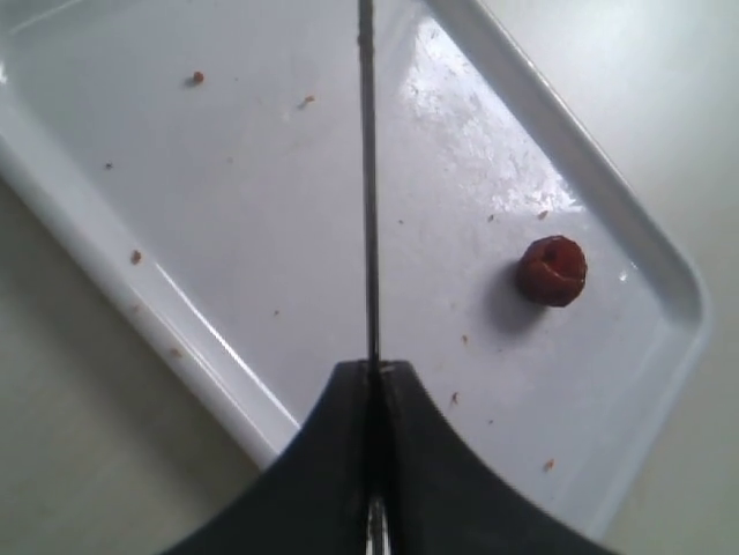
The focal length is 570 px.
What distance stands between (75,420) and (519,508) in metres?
0.13

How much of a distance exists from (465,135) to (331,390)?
0.522ft

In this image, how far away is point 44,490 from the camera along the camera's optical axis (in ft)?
0.49

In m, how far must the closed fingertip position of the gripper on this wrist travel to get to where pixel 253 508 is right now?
0.05

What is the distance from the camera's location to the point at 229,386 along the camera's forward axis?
0.551ft

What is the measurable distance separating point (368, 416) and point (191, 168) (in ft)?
0.39

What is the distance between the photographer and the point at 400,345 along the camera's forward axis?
0.20 metres

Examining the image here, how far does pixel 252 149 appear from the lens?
196 millimetres

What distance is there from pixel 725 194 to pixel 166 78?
272mm

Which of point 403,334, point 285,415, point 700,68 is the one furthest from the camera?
point 700,68

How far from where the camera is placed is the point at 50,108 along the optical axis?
17.4 cm

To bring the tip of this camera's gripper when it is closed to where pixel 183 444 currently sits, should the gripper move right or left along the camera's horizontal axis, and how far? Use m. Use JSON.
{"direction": "left", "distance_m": 0.054}

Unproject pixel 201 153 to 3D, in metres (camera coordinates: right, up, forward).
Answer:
(-0.055, 0.032, 0.188)

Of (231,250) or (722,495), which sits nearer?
(231,250)

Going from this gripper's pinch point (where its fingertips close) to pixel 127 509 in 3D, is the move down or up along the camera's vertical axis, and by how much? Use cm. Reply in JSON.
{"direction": "down", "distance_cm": 3.7}

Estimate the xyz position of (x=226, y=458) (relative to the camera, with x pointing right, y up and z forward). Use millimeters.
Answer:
(-41, -60, 167)

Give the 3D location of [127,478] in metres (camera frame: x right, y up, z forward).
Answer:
(-0.065, -0.062, 0.156)

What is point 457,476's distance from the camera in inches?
2.94

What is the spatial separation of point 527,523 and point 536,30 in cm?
25.6

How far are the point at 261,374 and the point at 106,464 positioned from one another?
0.155 feet

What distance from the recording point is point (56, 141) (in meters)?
0.17

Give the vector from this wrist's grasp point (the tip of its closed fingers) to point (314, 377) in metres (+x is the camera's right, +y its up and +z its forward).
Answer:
(-0.019, -0.008, 0.062)

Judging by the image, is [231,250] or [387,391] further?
[231,250]

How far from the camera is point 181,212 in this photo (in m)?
0.18

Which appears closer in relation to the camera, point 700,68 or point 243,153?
point 243,153

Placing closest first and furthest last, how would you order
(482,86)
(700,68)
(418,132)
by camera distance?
(418,132) < (482,86) < (700,68)

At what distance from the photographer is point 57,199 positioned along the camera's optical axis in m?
0.16
